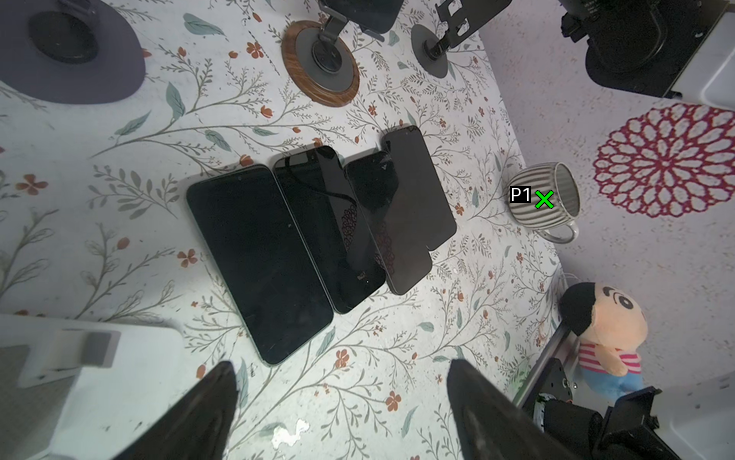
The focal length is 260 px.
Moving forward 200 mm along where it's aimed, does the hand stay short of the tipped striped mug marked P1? Yep.
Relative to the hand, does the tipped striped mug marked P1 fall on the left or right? Right.
